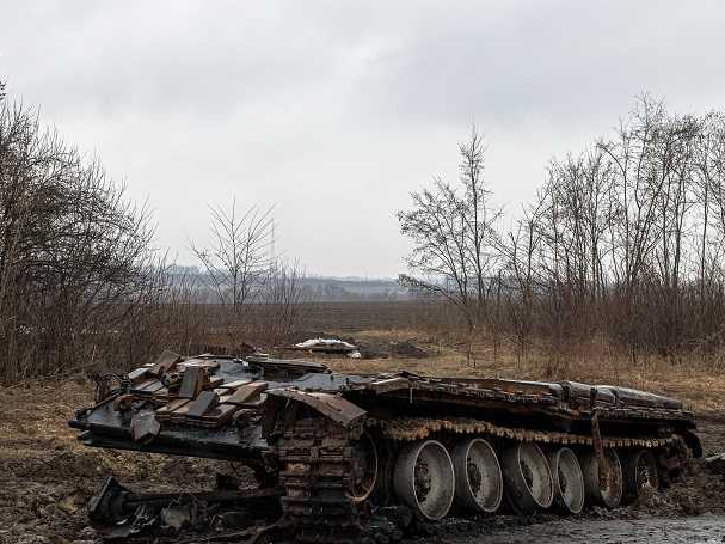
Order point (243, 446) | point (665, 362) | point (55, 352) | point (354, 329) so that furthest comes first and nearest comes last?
point (354, 329), point (665, 362), point (55, 352), point (243, 446)

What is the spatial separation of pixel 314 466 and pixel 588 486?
14.7ft

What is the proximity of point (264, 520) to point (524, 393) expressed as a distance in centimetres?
261

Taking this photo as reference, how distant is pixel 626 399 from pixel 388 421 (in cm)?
405

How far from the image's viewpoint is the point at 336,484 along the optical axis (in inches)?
323

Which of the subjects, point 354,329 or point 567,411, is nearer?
point 567,411

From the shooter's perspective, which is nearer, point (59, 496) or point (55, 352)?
point (59, 496)

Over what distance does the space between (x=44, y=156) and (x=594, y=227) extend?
59.1ft

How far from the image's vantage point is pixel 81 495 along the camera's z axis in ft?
34.1

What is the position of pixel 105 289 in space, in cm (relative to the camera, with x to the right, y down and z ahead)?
(-456, 32, 2054)

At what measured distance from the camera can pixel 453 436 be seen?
977cm

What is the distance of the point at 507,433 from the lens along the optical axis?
10210 millimetres

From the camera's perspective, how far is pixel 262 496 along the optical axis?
9343 mm

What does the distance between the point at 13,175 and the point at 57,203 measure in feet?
3.76

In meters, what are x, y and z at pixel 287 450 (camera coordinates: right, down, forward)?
(-0.55, 1.31, 8.43)

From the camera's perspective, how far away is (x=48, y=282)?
2000cm

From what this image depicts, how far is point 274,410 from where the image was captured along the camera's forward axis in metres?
8.87

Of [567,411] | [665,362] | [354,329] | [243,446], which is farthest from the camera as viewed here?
[354,329]

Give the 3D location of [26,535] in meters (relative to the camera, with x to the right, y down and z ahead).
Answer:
(-2.58, 2.02, 8.78)

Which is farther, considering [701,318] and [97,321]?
[701,318]

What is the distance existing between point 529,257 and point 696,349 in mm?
5149

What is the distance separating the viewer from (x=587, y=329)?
2375 centimetres

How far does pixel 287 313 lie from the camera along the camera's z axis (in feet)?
99.9
